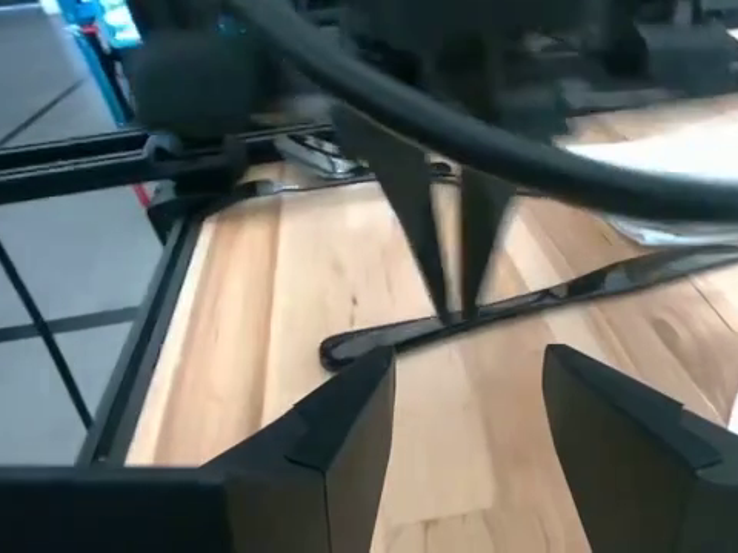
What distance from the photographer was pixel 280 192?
1.207ft

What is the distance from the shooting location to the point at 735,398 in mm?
178

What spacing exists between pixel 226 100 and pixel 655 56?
133 millimetres

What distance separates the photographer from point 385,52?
156mm

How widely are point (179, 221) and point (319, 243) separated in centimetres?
11.3

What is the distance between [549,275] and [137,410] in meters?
0.205

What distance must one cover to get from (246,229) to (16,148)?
256 millimetres

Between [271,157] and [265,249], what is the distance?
128 mm

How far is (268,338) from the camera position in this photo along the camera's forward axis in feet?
0.821

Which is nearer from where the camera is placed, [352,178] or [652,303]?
[652,303]

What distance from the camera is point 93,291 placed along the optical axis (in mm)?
1727

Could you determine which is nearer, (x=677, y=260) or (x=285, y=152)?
(x=677, y=260)

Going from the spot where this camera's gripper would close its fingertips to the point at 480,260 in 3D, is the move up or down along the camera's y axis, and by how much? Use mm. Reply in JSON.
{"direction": "up", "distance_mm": 25}

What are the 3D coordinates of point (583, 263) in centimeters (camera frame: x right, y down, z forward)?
(11.5, -0.7, 25.7)

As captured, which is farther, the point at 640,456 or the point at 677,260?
the point at 677,260

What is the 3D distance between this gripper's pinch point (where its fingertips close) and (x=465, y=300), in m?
0.078

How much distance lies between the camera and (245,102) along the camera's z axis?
155 millimetres

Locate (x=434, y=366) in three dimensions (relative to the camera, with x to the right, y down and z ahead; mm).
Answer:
(29, 40, 218)

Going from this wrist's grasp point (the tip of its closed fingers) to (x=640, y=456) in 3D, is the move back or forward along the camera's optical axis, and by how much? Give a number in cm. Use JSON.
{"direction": "back", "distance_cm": 4.3}

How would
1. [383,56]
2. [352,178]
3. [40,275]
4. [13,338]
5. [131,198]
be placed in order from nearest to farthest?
1. [383,56]
2. [352,178]
3. [13,338]
4. [40,275]
5. [131,198]

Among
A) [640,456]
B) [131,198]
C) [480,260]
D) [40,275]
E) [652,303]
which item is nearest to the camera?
[640,456]

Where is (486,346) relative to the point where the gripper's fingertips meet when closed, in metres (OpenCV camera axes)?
(0.032, 0.013, 0.115)

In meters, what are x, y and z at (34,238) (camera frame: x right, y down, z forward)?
(-1.295, -0.146, 2.075)

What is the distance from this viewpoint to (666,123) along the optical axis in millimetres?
370

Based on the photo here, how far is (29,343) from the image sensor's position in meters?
1.585

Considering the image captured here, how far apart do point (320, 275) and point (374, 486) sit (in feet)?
0.677

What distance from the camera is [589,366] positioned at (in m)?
0.088
